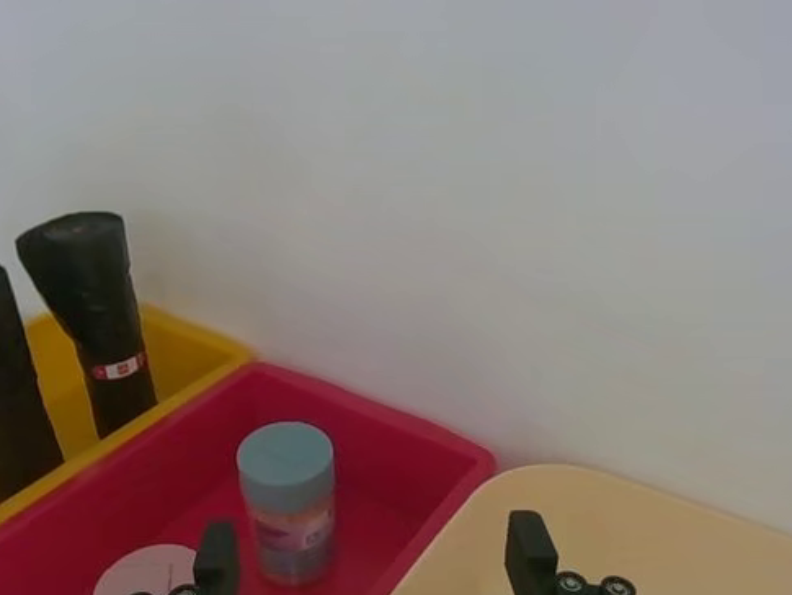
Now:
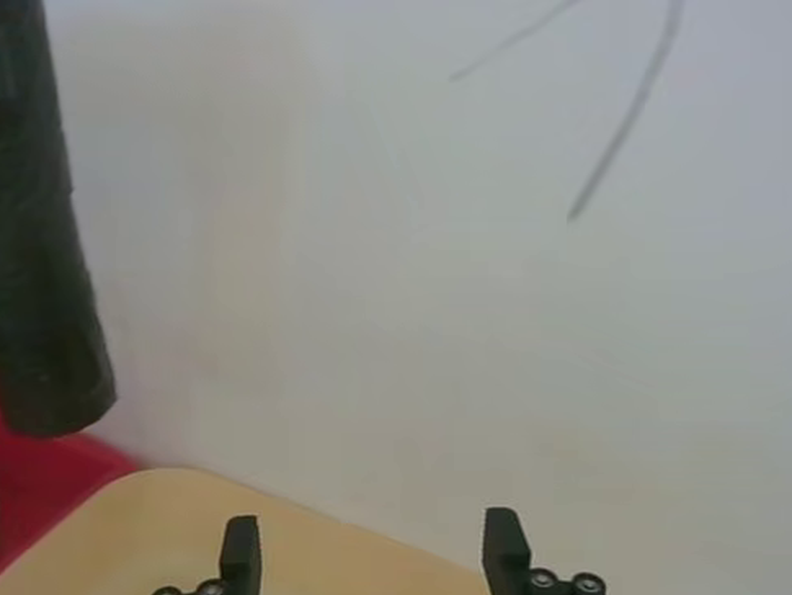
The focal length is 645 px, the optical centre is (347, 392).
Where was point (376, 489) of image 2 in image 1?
out of view
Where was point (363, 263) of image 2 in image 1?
out of view
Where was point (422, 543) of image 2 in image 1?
out of view
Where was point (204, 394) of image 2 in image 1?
[602, 363]
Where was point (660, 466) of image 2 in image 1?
out of view
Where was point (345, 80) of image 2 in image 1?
out of view
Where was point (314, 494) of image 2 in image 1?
[775, 504]
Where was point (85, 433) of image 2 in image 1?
[422, 418]
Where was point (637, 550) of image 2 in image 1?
out of view
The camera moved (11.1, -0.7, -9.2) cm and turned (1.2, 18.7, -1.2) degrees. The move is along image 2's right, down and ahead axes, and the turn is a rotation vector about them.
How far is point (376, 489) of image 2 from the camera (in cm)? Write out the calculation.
In image 1: out of view, so can't triangulate
Depth by eye ≈ 40.1 cm
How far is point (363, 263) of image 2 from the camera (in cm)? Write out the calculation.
In image 1: out of view, so can't triangulate
Depth by eye ≈ 33.8 cm
